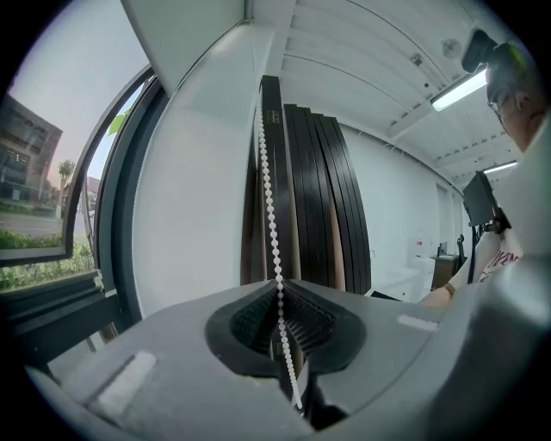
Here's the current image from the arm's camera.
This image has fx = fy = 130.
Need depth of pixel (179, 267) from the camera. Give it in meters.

Close to 0.218 meters.

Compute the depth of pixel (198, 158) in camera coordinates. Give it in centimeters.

That's 23.8 centimeters.

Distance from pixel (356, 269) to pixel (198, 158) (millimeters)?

It's about 594 millimeters.

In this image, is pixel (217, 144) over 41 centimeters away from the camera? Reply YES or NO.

NO.

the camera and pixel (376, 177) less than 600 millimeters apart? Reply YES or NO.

NO.

